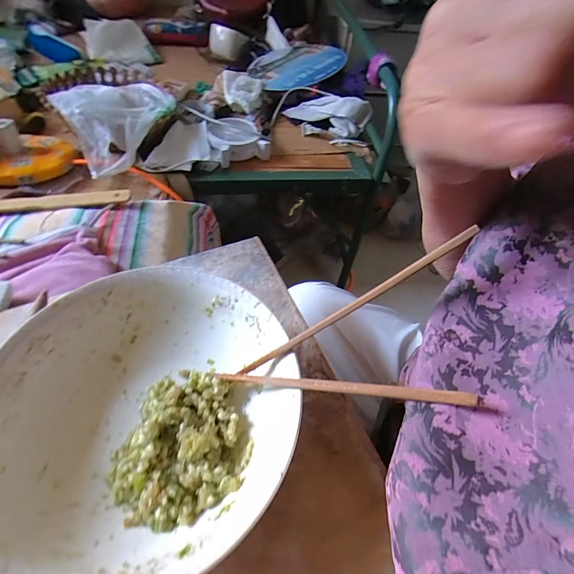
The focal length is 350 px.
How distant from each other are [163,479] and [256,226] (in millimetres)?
930

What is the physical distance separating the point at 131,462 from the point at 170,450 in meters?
0.026

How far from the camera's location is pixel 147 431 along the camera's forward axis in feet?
0.815

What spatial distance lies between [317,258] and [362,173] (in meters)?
0.380

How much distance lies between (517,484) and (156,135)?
81.1 centimetres

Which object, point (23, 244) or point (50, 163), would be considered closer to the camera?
point (23, 244)

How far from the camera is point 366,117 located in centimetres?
80.9

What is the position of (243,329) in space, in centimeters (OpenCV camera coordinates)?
(-3.7, 3.6, 29.9)

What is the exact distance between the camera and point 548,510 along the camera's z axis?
5.81 inches

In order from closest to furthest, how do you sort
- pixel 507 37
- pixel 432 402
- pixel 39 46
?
pixel 507 37, pixel 432 402, pixel 39 46

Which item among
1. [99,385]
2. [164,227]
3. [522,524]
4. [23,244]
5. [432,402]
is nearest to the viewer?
[522,524]

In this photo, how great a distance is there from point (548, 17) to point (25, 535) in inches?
13.39

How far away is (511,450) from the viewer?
168 millimetres

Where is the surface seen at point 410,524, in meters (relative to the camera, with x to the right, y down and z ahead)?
(0.058, 0.111, 0.162)

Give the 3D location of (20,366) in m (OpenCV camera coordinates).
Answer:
(-0.202, 0.060, 0.268)

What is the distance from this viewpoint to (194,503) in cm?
23.7

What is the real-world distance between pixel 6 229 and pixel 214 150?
0.411m

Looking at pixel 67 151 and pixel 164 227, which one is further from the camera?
pixel 67 151

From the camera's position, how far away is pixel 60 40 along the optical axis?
104.5 cm

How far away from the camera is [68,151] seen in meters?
0.693

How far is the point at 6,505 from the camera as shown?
0.220m

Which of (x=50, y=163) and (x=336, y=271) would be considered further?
(x=336, y=271)

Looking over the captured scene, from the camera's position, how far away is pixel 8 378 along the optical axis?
0.261 m
